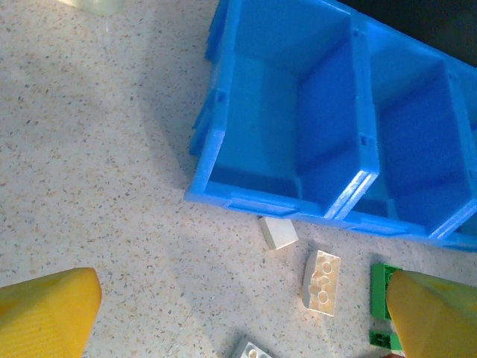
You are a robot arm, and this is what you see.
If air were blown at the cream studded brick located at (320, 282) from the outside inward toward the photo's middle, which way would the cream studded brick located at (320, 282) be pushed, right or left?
left
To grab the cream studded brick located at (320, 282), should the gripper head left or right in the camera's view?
right
